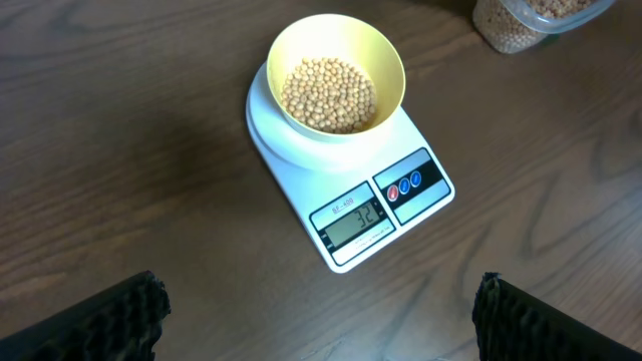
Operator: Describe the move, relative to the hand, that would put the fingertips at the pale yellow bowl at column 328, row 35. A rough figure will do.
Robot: right by 4 millimeters, up by 60 millimeters, forward by 260 millimeters
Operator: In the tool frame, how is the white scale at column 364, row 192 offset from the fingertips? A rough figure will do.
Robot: right by 39 millimeters, down by 75 millimeters, forward by 205 millimeters
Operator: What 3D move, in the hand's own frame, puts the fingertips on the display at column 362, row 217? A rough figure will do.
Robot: right by 37 millimeters, down by 94 millimeters, forward by 191 millimeters
